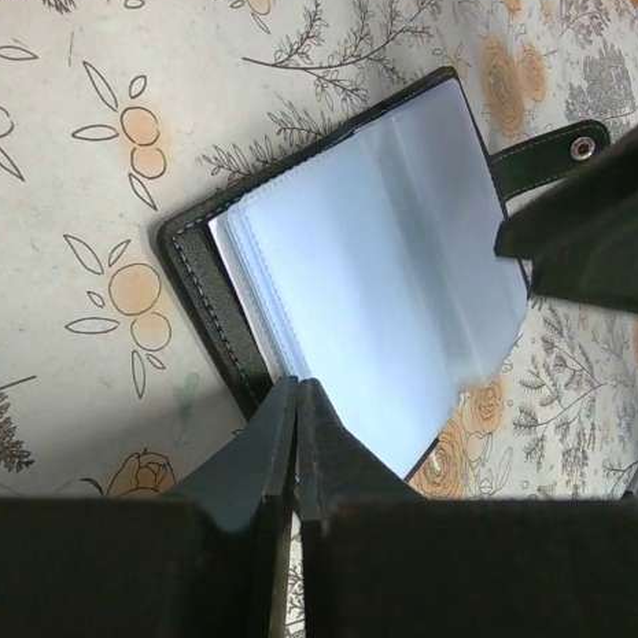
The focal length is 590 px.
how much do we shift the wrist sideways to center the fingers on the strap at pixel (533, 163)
Right by 9.3 cm
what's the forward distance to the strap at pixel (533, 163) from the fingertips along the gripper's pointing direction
11.7 cm
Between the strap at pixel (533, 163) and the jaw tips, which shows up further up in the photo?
The strap at pixel (533, 163)
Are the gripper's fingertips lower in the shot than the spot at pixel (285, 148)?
Yes
